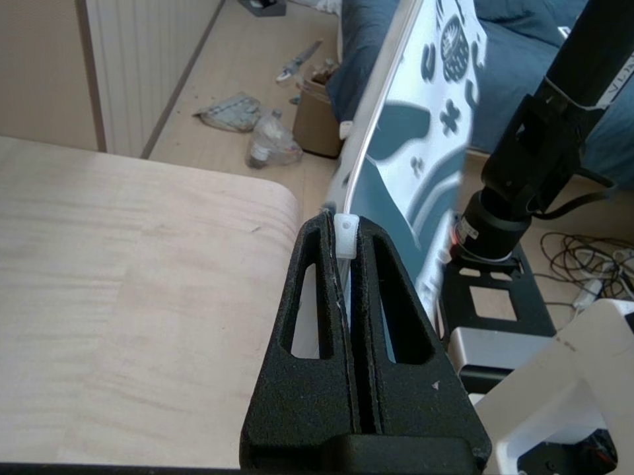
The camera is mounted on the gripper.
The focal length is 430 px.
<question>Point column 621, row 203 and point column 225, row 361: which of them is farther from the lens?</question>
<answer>point column 621, row 203</answer>
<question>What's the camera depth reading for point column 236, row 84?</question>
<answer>1.9 meters</answer>
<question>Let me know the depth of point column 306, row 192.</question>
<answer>1.5 meters</answer>
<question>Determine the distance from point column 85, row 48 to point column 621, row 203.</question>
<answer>1.7 meters</answer>
